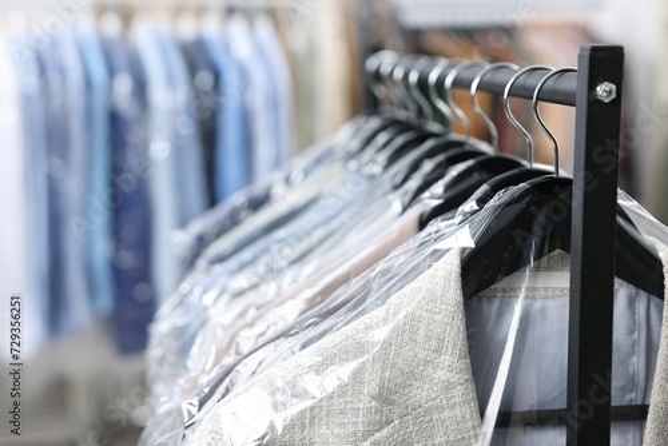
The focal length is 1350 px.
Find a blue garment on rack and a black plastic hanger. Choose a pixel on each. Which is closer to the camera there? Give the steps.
Blue garment on rack: at (130, 200), depth: about 314.6 cm
Black plastic hanger: at (544, 234), depth: about 144.0 cm
Depths: 144.0 < 314.6
Answer: black plastic hanger
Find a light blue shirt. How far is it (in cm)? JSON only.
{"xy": [98, 171], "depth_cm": 311.9}
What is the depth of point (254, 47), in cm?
337.5
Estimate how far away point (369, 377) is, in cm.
138.2
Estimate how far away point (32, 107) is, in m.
3.045
